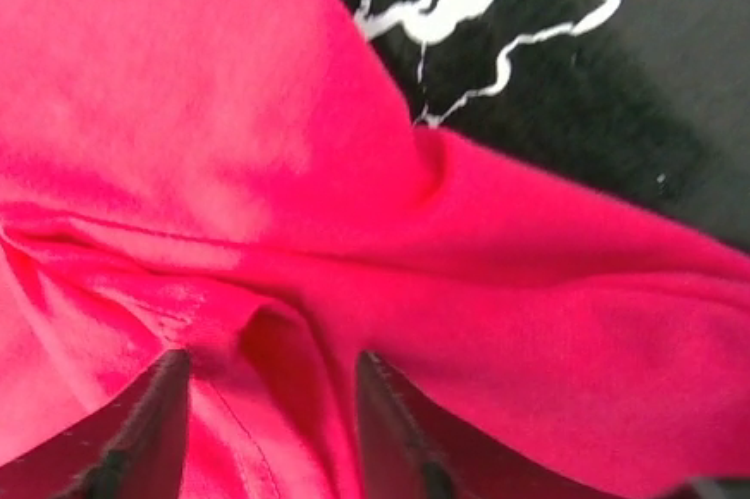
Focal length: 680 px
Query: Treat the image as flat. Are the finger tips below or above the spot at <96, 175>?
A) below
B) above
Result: A
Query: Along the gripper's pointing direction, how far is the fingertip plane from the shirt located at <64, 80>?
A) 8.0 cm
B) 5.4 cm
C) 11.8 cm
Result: B
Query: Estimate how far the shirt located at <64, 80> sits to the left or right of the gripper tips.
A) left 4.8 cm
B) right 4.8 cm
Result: A
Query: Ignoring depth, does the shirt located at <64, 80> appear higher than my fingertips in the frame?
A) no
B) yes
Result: B
